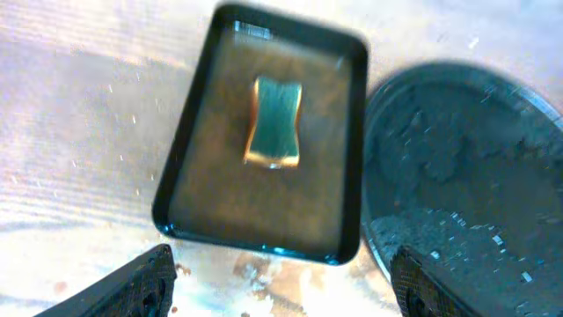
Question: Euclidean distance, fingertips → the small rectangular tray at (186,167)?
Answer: about 8.6 inches

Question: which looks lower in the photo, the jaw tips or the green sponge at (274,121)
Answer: the jaw tips

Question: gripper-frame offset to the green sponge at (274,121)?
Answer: 0.4 inches left, then 0.9 inches down, then 8.3 inches forward

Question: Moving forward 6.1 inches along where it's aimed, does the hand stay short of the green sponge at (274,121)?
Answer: yes

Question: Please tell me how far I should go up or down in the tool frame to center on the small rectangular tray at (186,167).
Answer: 2.5 inches down

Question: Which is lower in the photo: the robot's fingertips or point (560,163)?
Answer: the robot's fingertips

